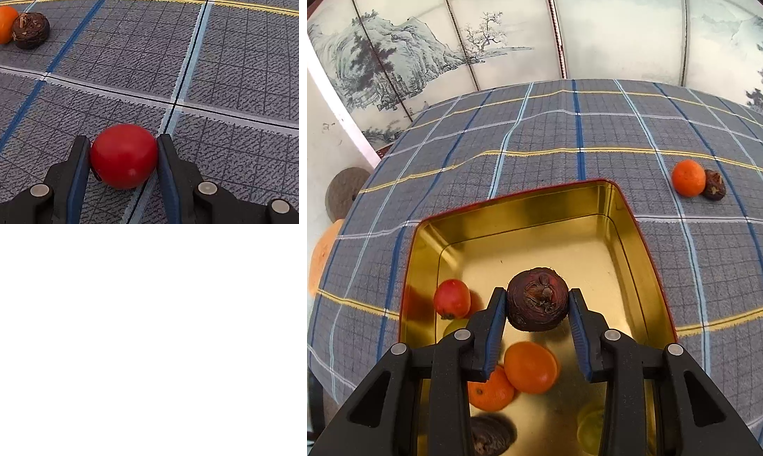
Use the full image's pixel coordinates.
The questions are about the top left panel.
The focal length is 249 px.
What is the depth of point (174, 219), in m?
0.071
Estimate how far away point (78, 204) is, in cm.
8.4
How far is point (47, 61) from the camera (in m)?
0.200
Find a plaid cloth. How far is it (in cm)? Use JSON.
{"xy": [266, 63], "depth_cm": 14.3}
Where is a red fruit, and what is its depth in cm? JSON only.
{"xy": [123, 155], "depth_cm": 10.2}
